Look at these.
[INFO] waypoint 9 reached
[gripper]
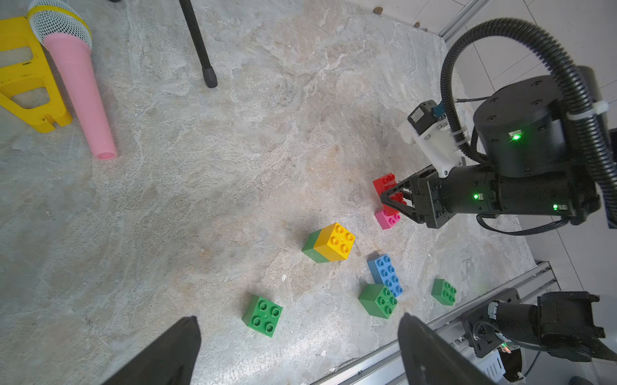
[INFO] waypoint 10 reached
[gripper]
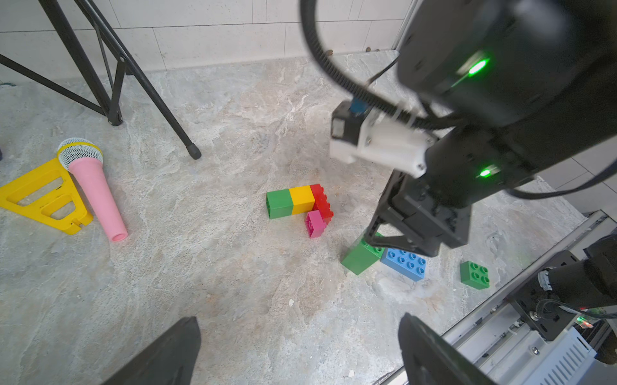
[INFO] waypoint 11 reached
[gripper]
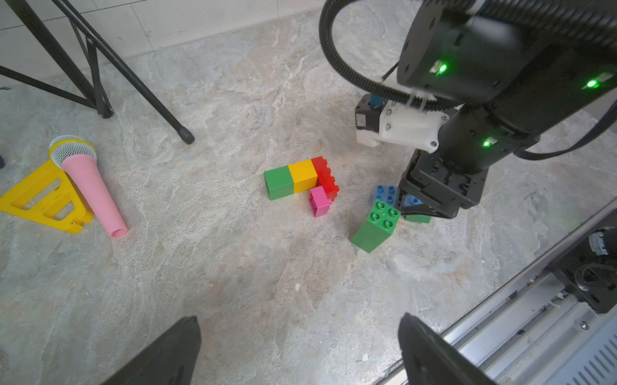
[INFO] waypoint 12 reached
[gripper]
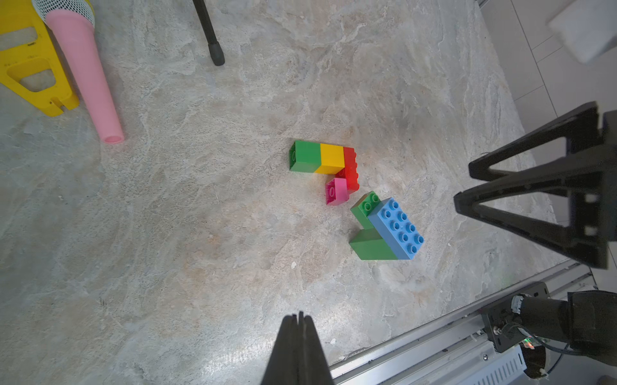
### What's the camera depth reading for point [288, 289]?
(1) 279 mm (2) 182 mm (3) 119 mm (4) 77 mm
1

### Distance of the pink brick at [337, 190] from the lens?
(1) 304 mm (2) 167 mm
1

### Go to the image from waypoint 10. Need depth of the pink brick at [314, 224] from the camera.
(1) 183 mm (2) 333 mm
2

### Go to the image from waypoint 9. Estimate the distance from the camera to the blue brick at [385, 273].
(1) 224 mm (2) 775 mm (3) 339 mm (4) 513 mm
3

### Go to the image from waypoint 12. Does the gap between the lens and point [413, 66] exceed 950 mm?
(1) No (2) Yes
1

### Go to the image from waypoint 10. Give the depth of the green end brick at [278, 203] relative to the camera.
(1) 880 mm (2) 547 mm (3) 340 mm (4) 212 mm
3

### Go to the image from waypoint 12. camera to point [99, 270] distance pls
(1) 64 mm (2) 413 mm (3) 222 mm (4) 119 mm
3

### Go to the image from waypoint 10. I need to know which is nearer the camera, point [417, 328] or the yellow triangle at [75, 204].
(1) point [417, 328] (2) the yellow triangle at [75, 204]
1

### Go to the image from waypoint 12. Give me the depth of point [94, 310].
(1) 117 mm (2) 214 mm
2

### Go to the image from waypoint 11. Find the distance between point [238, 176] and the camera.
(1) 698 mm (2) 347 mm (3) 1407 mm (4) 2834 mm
2

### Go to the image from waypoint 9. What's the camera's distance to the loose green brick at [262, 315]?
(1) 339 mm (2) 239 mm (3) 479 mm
2

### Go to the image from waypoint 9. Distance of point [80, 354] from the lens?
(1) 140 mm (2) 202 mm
2

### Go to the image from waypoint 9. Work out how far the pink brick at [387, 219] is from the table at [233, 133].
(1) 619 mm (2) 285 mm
2

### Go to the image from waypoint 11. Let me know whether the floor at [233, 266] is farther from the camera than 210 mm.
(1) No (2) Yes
2

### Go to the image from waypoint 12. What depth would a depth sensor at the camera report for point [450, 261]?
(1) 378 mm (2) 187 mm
1

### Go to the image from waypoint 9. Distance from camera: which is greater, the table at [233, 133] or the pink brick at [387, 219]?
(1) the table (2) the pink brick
2

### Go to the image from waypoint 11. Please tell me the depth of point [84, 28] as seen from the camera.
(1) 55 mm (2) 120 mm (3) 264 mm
3

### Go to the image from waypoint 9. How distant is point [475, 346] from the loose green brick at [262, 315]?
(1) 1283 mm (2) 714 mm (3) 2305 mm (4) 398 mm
4

